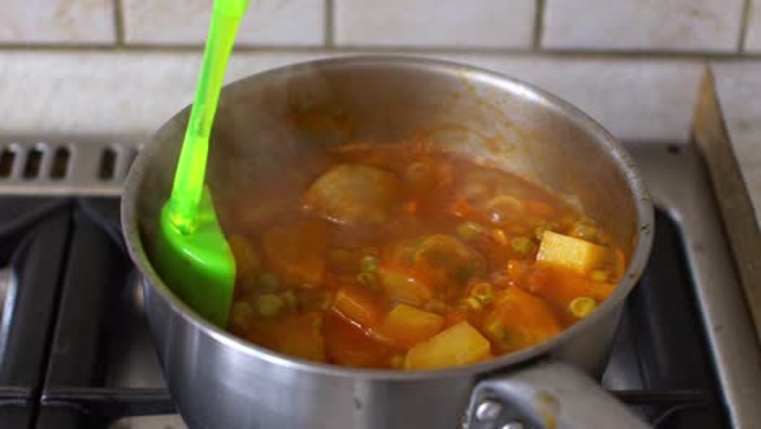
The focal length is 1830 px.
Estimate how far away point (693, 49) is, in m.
0.851
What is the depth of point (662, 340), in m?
0.751
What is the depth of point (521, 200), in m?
0.788
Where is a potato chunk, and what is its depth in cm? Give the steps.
Position in the image: (353, 195)
Endpoints: (304, 199), (397, 192)
Size in the image = √((397 - 304)² + (199 - 192)²) = 93 px
Physical size ≈ 3.9 cm
Distance from the camera = focal length · physical size / size in the image = 1830 · 3.9 / 93 = 76.7 cm
